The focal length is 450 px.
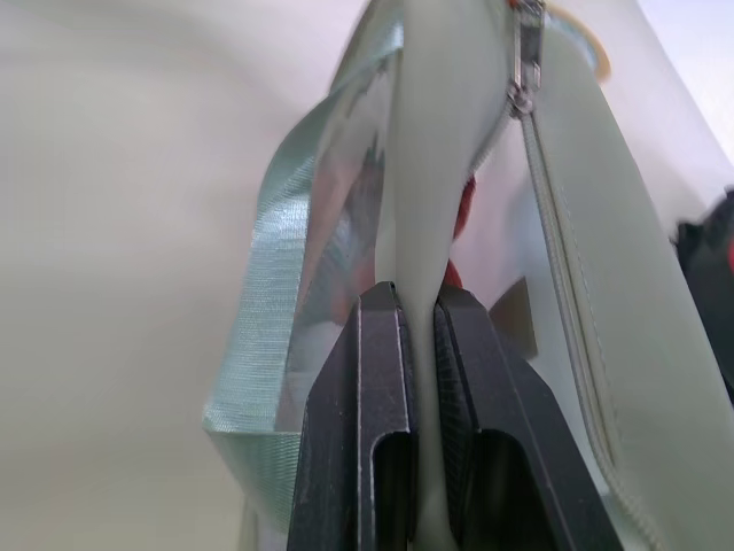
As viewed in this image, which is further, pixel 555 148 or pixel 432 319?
pixel 555 148

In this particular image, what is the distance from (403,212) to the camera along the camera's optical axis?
90mm

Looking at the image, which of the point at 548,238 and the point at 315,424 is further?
the point at 548,238

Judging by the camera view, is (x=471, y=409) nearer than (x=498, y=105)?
Yes

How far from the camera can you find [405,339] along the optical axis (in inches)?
2.79

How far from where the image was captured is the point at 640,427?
0.08m

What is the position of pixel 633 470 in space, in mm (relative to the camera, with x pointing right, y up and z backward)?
(47, -34, -78)

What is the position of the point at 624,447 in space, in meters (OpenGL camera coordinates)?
(0.046, -0.030, -0.079)

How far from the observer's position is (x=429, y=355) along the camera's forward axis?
74 mm

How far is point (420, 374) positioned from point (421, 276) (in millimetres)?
19

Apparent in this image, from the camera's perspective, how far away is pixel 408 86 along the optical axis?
0.324ft

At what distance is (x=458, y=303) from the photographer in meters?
0.08

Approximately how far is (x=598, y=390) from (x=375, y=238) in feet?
0.17

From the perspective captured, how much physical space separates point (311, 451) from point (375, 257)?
4.8cm

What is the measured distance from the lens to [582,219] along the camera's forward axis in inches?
3.94

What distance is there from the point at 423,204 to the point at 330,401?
0.04 meters

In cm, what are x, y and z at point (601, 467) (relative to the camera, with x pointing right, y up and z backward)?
(4.0, -3.2, -7.5)

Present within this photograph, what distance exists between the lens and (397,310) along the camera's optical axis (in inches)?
2.99

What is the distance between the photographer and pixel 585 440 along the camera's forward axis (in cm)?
7.7

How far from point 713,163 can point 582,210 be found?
0.59m

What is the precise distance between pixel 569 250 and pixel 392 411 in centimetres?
5.8
